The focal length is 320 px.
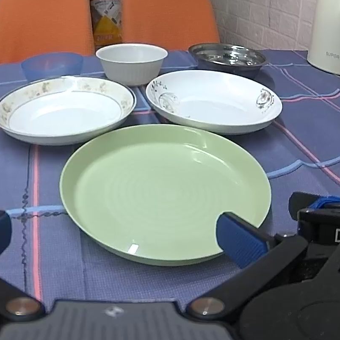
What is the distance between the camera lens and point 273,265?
83 millimetres

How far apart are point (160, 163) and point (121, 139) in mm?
50

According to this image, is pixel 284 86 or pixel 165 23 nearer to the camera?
pixel 284 86

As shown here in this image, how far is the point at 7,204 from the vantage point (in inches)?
9.87

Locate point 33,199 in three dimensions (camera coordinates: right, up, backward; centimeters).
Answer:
(-12.0, -2.9, -26.1)

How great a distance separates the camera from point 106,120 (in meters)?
0.38

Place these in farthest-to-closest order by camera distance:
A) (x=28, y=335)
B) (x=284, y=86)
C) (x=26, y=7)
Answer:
1. (x=26, y=7)
2. (x=284, y=86)
3. (x=28, y=335)

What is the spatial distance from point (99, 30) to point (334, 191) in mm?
1277

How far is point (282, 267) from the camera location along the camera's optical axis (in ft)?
0.27

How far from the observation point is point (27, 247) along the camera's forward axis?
0.714 feet

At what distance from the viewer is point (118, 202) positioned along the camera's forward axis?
0.880ft

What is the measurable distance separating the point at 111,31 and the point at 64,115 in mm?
1079

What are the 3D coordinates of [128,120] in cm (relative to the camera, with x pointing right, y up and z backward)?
(-5.2, 6.3, -39.5)

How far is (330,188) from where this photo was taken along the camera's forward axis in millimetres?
300

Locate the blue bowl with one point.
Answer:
(52,63)

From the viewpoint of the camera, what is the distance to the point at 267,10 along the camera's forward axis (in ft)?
3.28

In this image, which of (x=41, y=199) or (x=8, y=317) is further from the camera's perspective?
(x=41, y=199)

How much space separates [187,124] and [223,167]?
65 millimetres
